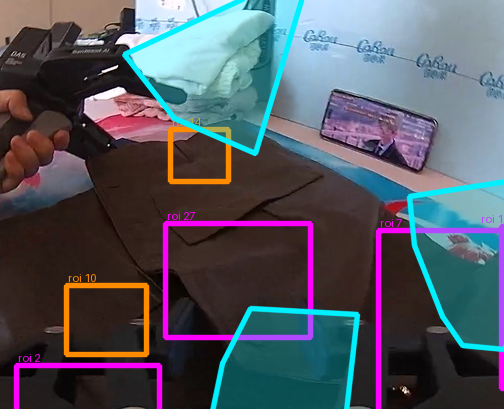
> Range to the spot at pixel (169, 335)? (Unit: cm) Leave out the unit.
8.9
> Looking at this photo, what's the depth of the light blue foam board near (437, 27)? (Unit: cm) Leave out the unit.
41.0
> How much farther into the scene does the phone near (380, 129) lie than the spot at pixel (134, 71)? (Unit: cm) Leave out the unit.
19.6
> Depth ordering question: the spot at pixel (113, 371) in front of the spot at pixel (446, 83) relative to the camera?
yes
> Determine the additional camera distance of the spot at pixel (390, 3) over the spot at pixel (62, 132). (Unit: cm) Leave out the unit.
13.1
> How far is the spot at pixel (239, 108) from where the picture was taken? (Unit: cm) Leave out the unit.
56.2
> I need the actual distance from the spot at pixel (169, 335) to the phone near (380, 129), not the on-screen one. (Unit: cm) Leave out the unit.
47.0
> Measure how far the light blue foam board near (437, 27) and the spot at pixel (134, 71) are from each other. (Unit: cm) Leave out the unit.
37.1
